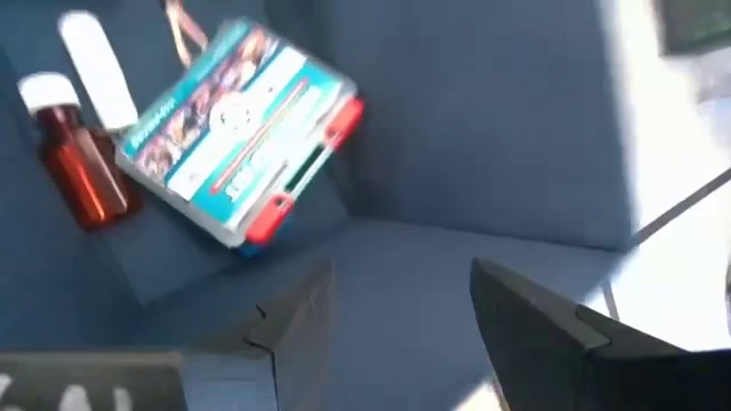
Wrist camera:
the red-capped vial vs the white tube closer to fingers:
The red-capped vial.
